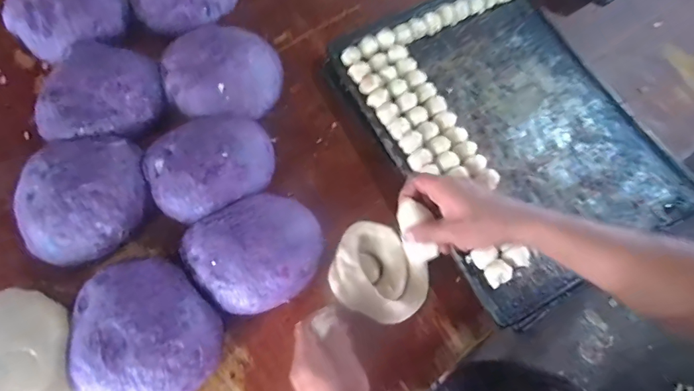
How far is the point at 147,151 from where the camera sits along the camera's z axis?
53.8cm

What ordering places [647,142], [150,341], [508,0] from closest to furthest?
[150,341] < [647,142] < [508,0]

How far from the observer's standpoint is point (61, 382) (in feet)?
1.457

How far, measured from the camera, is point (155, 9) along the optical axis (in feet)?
2.066

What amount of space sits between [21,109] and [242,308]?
1.519 ft

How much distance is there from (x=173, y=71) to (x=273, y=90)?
13.9 centimetres

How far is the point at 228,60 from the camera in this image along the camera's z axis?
1.869 feet

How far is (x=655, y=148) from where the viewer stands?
1.839 feet

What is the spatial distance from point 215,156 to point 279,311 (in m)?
0.205

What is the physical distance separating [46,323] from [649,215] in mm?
733

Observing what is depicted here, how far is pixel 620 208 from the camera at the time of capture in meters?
0.535

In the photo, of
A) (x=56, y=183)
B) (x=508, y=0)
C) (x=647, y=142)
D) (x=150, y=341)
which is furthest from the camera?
(x=508, y=0)

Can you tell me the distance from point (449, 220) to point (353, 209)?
0.171m

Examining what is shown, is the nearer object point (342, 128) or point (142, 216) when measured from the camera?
point (142, 216)

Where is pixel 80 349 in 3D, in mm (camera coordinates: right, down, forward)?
(-281, 162, 442)

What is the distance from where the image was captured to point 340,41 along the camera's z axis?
645 mm

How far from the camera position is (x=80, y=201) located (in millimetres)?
496

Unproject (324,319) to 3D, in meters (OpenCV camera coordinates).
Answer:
(-0.024, 0.134, 0.454)

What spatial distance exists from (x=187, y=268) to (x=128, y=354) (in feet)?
0.355

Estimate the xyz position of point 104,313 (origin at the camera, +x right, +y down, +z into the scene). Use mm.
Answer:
(-261, 127, 452)

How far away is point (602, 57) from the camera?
0.675m

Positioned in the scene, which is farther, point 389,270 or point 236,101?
point 236,101

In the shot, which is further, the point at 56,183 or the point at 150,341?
the point at 56,183
